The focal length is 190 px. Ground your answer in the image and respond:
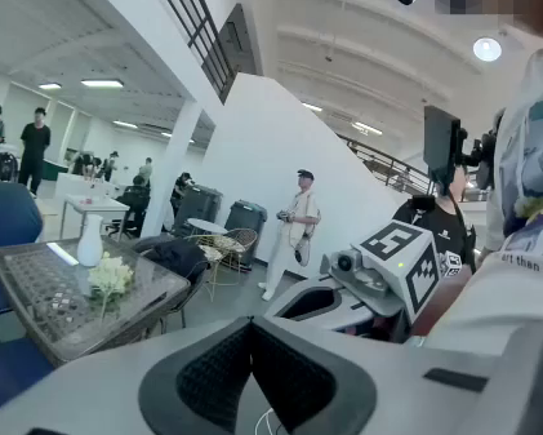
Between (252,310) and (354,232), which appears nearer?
(252,310)

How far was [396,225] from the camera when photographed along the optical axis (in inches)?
8.26

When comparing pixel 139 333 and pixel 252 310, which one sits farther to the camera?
pixel 252 310

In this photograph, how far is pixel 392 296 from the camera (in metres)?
0.165

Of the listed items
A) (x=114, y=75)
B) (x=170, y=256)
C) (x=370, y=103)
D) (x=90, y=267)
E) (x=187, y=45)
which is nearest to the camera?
(x=90, y=267)

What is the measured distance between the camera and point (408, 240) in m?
0.177

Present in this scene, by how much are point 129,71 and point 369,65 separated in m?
5.826

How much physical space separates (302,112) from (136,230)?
13.156ft

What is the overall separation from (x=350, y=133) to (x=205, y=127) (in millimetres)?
5022

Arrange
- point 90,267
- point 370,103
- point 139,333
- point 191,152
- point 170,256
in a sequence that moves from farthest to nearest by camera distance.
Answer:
point 370,103
point 191,152
point 170,256
point 90,267
point 139,333

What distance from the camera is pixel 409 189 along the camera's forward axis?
5.138 meters

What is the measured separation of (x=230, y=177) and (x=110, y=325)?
357.3cm

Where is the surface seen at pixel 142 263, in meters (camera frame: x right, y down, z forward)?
(-0.626, 0.229, 0.812)

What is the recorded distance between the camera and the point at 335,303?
182 millimetres

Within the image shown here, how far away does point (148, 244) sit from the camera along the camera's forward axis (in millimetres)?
1197

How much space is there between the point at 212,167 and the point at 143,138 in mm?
2783

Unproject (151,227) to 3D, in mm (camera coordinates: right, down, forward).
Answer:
(-2019, 169, 2912)

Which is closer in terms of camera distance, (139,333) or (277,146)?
(139,333)

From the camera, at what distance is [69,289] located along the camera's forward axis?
42.3 cm

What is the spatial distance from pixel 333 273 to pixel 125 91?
5.380 m

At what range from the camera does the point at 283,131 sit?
372.1cm

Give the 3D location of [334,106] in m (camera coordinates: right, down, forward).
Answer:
(2.274, -3.861, 6.268)

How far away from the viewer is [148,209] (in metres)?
2.908
